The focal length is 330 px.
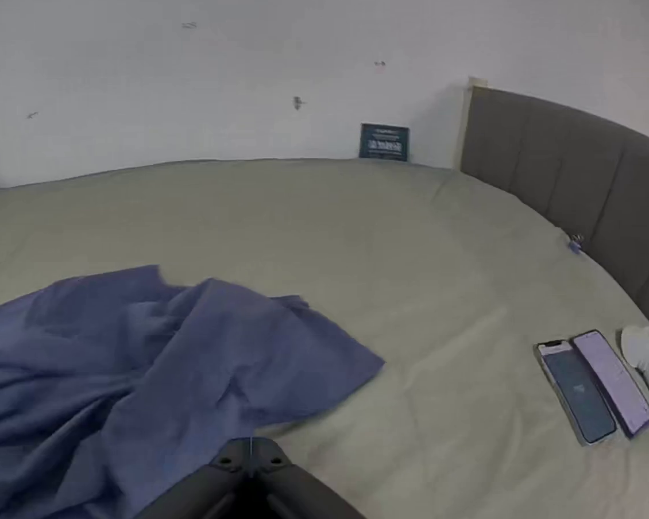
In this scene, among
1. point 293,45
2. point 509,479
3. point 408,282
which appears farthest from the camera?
point 293,45

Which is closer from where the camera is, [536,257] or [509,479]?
[509,479]

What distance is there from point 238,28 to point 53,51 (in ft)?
2.177

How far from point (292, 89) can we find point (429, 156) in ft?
1.773

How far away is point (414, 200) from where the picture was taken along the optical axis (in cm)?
72.6

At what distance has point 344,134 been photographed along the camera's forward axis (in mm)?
1087

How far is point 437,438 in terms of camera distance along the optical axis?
0.824ft

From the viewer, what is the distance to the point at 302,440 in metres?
0.237

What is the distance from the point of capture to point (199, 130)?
0.987 metres

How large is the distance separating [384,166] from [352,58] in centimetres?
37.9

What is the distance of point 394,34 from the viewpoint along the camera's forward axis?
0.933 m

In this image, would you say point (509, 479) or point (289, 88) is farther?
point (289, 88)

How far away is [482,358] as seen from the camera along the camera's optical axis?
33.5 centimetres

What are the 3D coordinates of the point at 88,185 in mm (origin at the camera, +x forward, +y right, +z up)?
(780, -680, 244)

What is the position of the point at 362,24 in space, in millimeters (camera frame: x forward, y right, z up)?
(906, 163, 763)

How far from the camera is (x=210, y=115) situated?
972mm

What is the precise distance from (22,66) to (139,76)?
0.509 meters

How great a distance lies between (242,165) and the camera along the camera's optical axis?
3.060 feet

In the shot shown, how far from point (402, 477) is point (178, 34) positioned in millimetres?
1192

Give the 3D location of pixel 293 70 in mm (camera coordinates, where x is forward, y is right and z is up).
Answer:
(954, -73, 612)

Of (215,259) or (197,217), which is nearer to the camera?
(215,259)

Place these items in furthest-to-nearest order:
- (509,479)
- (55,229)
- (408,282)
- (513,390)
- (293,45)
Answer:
(293,45) > (55,229) > (408,282) > (513,390) > (509,479)

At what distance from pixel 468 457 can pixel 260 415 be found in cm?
18.7
